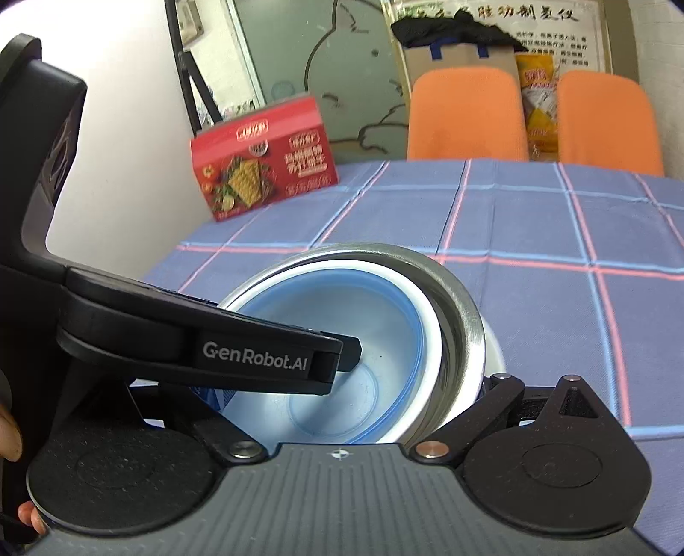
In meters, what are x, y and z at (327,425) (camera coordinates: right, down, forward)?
(-0.007, 0.064, 0.130)

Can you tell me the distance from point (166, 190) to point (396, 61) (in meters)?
1.11

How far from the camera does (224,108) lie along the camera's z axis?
1688mm

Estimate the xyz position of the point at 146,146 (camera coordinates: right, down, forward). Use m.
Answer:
(-0.417, -0.282, 0.537)

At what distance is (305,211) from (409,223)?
16.5 cm

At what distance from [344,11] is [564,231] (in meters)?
1.43

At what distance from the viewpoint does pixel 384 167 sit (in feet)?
1.71

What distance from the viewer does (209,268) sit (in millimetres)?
393

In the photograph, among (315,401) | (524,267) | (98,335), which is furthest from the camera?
(524,267)

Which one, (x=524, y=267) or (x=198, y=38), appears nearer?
(x=524, y=267)

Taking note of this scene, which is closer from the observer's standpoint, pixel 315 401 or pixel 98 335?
pixel 98 335

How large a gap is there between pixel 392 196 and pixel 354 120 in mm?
1222

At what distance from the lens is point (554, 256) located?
0.25 m

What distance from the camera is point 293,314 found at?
0.525ft

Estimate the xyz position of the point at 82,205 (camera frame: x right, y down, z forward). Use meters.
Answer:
(-0.488, -0.138, 0.433)

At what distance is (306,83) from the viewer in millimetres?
1394

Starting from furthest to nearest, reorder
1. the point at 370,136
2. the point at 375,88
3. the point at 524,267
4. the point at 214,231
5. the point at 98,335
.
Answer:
the point at 370,136 → the point at 375,88 → the point at 214,231 → the point at 524,267 → the point at 98,335

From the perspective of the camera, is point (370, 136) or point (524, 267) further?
point (370, 136)

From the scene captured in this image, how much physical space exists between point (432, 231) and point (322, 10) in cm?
143.9

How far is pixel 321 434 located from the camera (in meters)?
0.13

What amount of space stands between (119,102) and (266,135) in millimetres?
352

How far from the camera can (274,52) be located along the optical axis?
52.34 inches

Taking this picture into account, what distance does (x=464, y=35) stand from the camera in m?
0.80
